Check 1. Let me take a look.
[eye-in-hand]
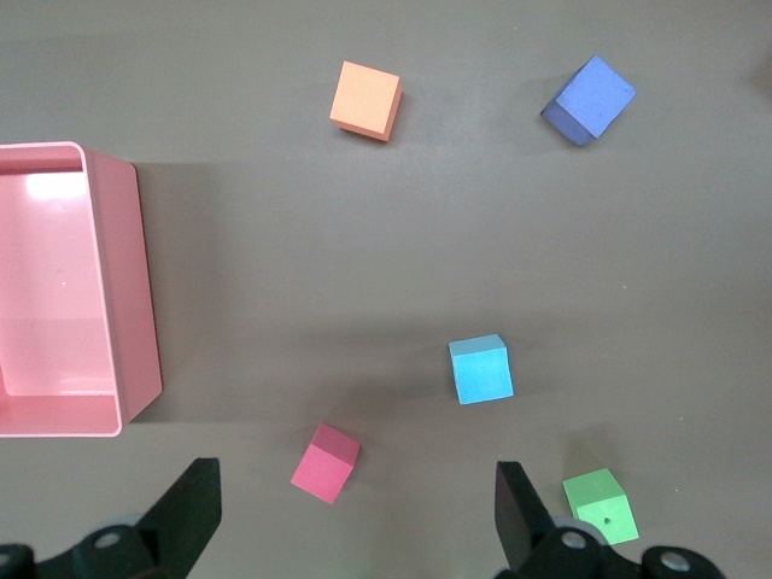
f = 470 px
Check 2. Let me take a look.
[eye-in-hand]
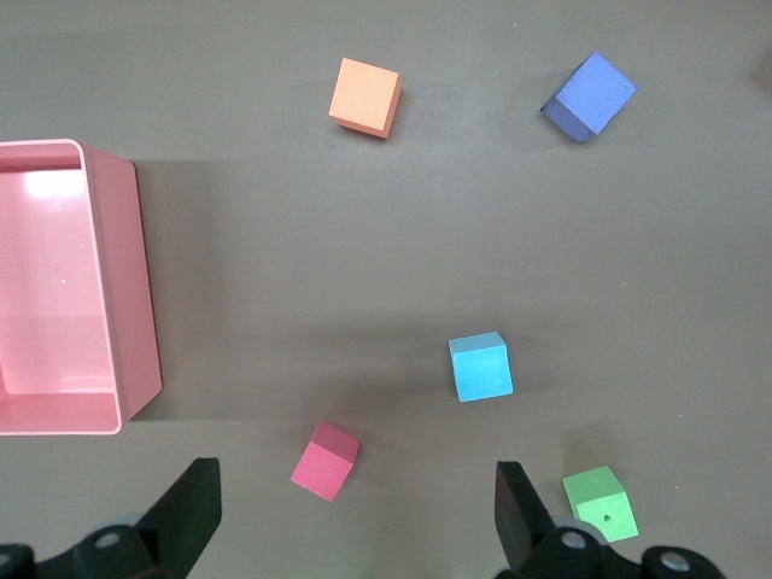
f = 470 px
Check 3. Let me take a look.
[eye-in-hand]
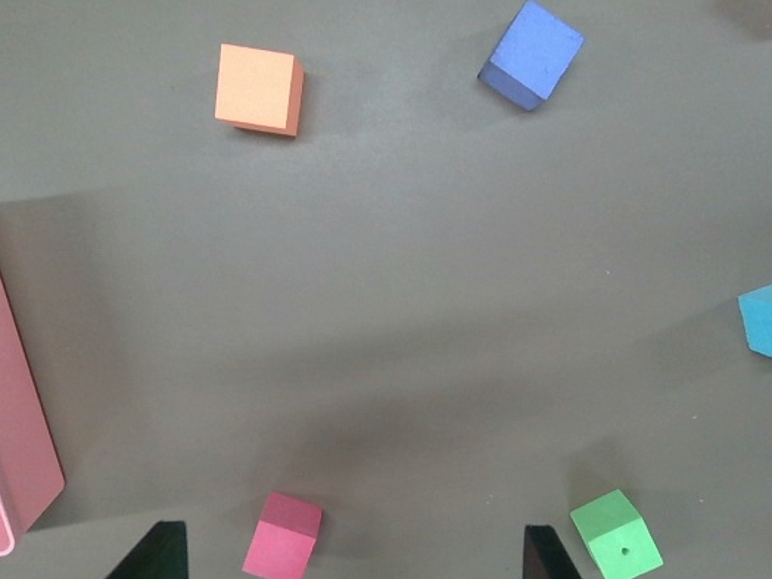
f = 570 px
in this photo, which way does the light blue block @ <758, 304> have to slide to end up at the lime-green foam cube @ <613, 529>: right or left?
Left.
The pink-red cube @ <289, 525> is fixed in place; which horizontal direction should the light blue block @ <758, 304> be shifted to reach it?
Left.
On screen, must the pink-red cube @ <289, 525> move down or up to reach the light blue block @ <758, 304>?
Up.
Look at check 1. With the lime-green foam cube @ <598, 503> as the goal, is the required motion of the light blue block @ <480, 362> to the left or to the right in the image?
Right.
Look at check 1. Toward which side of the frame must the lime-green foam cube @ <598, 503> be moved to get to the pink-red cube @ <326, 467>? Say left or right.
Left.
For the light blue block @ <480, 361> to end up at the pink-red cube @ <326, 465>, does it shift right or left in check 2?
Left.
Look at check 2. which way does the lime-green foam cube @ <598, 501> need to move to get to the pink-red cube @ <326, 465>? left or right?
Left.
